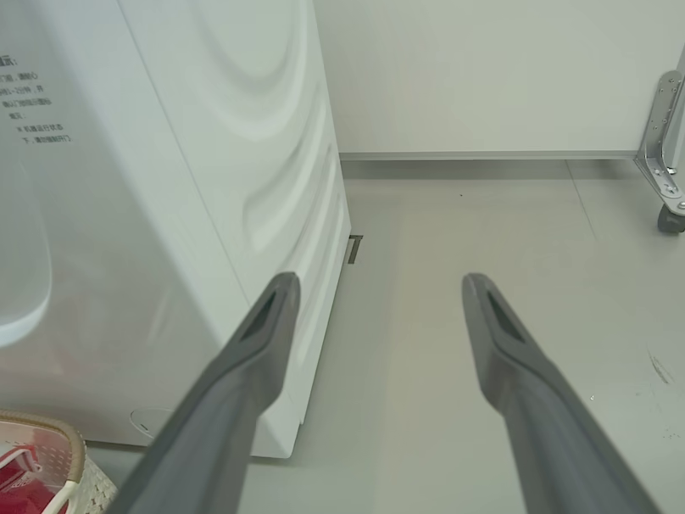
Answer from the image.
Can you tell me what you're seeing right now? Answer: I see my two grey gripper fingers over a light grey floor, with a white washing machine on the left, part of a basket holding red items at the lower left, and a white panel with a caster wheel at the back.
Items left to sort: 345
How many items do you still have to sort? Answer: 345 items
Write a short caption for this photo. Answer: A gripper reaches over a pale floor next to a white appliance.
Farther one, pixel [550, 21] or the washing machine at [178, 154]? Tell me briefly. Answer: As for pixel [550, 21] and the washing machine at [178, 154], the farther away is pixel [550, 21].
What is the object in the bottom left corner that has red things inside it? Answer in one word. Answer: Basket
